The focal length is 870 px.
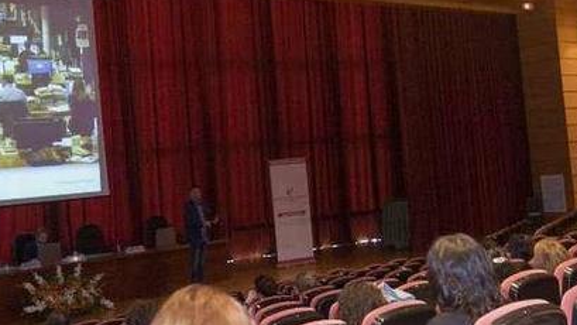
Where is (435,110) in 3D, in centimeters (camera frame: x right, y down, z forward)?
(273, -97, 1658)

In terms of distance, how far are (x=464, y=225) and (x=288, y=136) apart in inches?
168

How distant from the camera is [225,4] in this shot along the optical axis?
45.3ft

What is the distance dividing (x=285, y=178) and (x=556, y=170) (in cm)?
606

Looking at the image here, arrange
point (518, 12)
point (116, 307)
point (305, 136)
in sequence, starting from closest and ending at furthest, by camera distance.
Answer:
1. point (116, 307)
2. point (305, 136)
3. point (518, 12)

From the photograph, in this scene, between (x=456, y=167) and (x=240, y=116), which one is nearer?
(x=240, y=116)

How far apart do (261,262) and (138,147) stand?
292 cm

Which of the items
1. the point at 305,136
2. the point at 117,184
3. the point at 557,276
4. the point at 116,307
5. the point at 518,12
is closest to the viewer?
the point at 557,276

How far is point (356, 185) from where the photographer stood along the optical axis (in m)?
15.7

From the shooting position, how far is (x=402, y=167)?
16233 mm

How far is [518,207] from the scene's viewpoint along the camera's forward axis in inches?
702

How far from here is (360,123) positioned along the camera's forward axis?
15.8 m

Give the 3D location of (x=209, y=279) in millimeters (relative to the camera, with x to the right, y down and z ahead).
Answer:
(-1064, 1553, 11702)

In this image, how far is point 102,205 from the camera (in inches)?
480

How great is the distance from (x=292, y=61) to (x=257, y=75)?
791mm

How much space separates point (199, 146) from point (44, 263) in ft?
12.9

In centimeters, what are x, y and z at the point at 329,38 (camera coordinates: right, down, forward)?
(71, -216, 1527)

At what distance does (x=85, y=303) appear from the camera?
31.8 feet

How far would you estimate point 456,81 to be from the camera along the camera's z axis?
16.9m

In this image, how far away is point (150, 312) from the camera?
431cm

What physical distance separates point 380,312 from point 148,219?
372 inches

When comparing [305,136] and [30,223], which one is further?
[305,136]

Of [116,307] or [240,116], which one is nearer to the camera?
[116,307]
